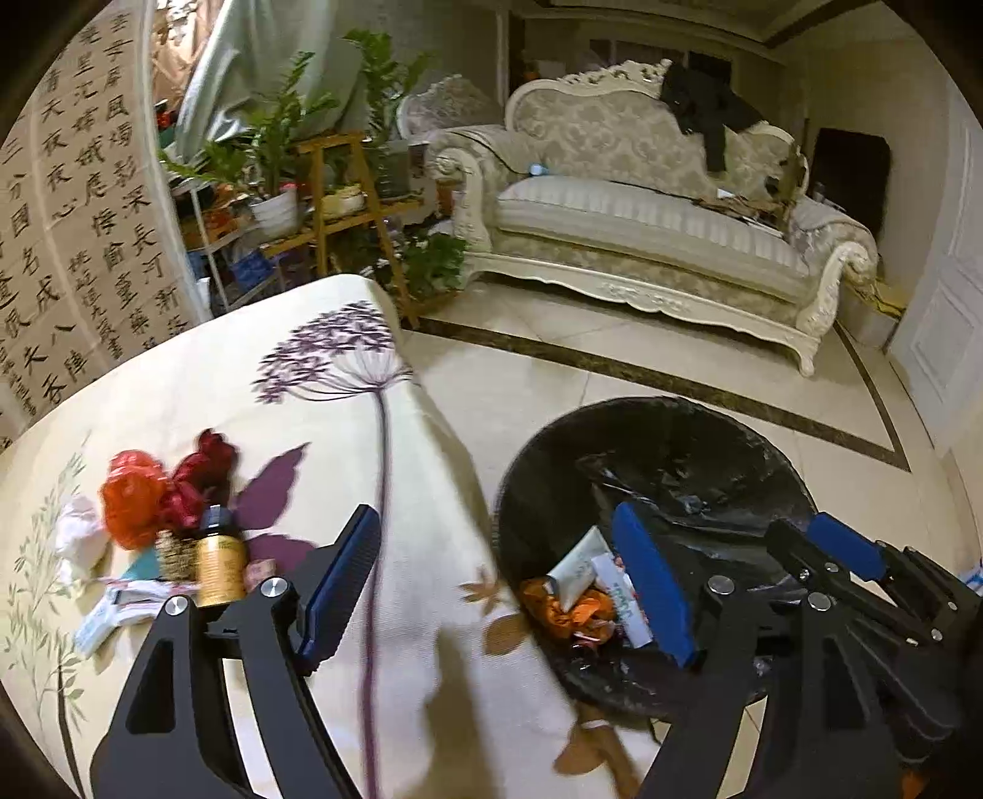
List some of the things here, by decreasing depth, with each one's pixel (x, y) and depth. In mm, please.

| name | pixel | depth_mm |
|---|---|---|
| beige floral sofa | [588, 184] | 1316 |
| green potted plant | [433, 263] | 1301 |
| green potted plant | [343, 196] | 957 |
| green potted plant | [255, 161] | 792 |
| black trash can | [717, 484] | 324 |
| white crumpled tube | [574, 574] | 273 |
| orange crumpled wrapper | [591, 619] | 251 |
| dark red cloth | [201, 480] | 150 |

